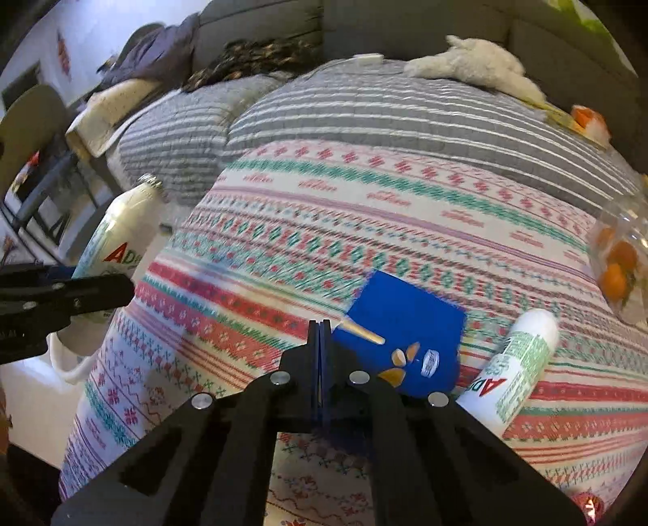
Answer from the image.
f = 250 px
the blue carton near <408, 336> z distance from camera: 131 millimeters
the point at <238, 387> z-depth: 141 millimeters
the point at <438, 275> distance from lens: 170 millimeters
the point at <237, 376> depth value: 145 millimeters
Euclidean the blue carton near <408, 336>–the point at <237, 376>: 109 millimeters
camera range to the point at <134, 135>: 424 millimeters
